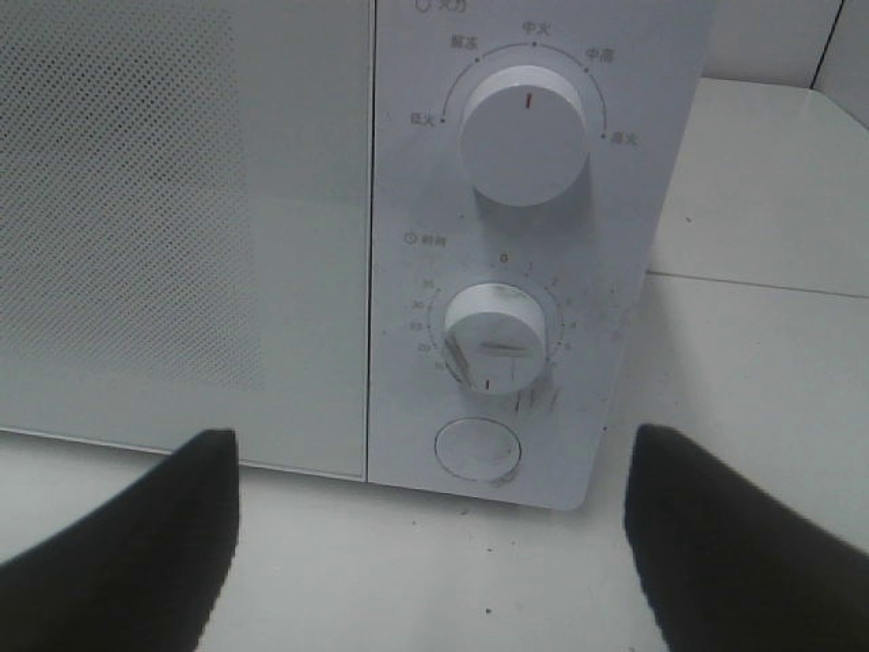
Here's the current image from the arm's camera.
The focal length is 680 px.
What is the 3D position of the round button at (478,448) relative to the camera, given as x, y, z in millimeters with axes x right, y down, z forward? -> 19, 63, 283
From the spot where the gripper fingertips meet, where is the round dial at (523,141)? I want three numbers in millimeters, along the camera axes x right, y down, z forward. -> 25, -76, 74
